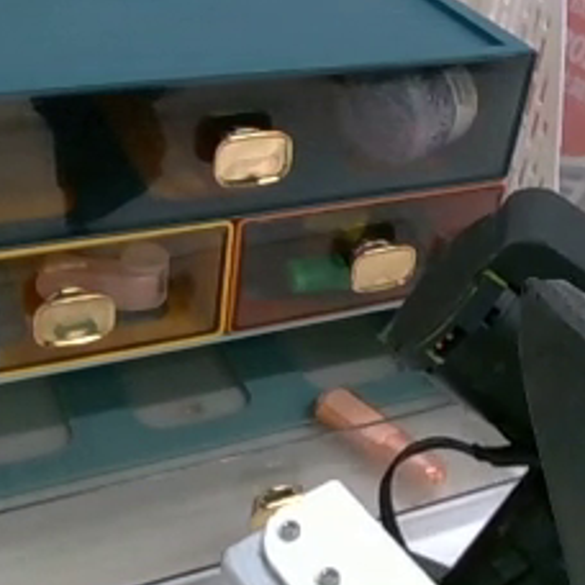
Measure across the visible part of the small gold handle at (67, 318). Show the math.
Actual size ~ 3.6 cm
Opposite edges: (34, 318), (114, 318)
Size in the image = 114 - 34 = 80 px
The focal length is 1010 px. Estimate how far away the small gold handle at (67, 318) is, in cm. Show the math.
Depth = focal length * actual size / size in the image = 1010 * 3.6 / 80 = 45.5 cm
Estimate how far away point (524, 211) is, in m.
0.314
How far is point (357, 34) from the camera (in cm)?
51.5
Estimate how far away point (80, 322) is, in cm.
46.7
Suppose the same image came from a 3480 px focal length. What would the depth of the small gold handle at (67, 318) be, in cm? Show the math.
Depth = focal length * actual size / size in the image = 3480 * 3.6 / 80 = 156.6 cm
